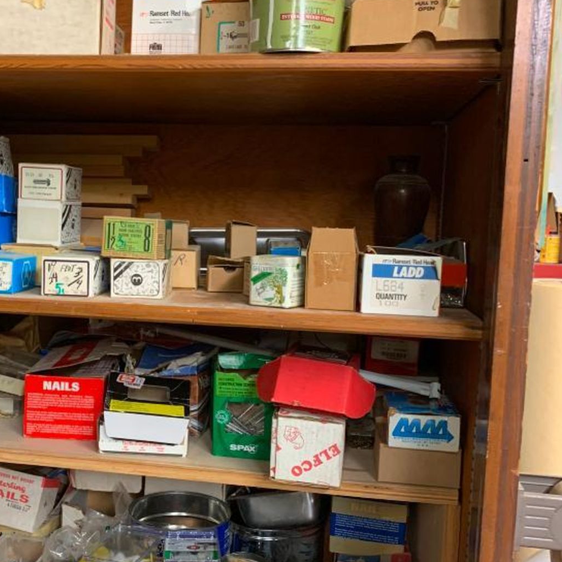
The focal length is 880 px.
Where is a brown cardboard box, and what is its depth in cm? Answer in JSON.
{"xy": [426, 21], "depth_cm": 95.9}
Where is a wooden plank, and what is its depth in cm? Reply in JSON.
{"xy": [58, 454], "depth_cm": 114.5}
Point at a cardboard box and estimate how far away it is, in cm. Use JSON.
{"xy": [31, 7], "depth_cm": 104.6}
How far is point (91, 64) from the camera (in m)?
1.018
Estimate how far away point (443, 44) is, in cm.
96.5
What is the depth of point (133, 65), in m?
1.009
